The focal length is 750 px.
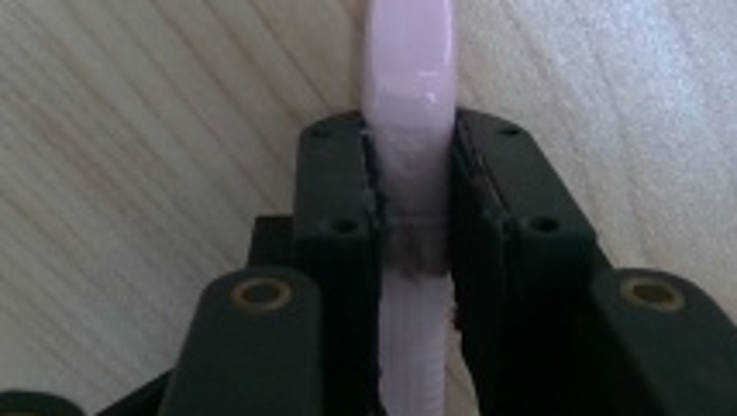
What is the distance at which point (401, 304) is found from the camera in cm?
9.7

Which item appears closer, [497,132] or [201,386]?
[201,386]

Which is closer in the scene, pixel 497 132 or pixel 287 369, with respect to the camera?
pixel 287 369

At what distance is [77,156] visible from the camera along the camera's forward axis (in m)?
0.110

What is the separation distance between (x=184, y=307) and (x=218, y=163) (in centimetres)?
2.4

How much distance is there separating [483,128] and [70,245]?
0.066m

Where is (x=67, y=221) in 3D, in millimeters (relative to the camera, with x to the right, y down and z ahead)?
(-46, 2, 113)

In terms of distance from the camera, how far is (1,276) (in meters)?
0.116

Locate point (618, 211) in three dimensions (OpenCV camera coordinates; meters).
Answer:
(0.037, 0.000, 0.114)

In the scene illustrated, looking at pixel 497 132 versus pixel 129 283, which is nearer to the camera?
pixel 497 132

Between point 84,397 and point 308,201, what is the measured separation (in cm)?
6.9

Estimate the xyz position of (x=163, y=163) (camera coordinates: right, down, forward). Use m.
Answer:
(-0.030, -0.007, 0.110)

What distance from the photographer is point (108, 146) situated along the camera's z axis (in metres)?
0.109

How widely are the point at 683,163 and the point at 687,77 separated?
0.013m

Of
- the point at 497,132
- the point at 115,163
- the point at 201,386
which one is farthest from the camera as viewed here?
the point at 115,163

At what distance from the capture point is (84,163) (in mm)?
110

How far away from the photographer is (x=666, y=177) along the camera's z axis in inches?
4.42

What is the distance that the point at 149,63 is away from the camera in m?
0.105

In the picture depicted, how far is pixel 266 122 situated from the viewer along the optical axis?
10.8 cm

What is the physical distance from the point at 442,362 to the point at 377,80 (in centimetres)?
3.8

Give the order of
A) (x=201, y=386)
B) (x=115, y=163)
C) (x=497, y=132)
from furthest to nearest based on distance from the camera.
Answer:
(x=115, y=163), (x=497, y=132), (x=201, y=386)

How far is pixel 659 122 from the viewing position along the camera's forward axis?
0.109m

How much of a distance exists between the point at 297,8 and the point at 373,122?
25 mm
